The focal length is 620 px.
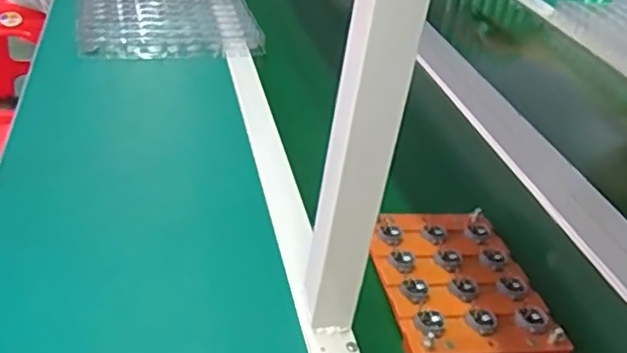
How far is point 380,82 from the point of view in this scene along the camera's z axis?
0.434 meters

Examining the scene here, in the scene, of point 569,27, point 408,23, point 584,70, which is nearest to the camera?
point 408,23

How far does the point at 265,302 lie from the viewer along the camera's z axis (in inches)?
27.14

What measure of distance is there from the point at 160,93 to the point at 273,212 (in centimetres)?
26.4

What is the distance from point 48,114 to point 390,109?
0.551 m

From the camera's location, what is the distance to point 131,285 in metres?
0.648

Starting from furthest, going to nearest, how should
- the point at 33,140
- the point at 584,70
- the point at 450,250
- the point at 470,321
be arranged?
1. the point at 584,70
2. the point at 33,140
3. the point at 450,250
4. the point at 470,321

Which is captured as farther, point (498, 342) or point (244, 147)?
point (244, 147)

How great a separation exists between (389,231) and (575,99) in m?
1.594

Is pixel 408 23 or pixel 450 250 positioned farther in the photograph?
pixel 450 250

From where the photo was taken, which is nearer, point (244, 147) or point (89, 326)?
point (89, 326)

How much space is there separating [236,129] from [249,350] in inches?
12.01

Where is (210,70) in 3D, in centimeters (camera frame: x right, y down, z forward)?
(-16.2, -16.6, 95.4)

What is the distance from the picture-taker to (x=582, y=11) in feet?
4.599

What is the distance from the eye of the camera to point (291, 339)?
2.276 feet

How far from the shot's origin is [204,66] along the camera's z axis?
0.968 m

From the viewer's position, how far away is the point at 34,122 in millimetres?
796

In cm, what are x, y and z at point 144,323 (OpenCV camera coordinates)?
(-17.9, 15.4, 64.9)

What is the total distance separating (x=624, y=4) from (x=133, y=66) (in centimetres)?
116.6

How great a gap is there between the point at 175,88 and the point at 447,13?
1360mm

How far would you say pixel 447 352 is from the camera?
1.836 feet

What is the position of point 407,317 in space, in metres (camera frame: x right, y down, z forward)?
(0.084, 0.128, 0.583)

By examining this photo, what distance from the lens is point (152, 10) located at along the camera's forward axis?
3.706ft
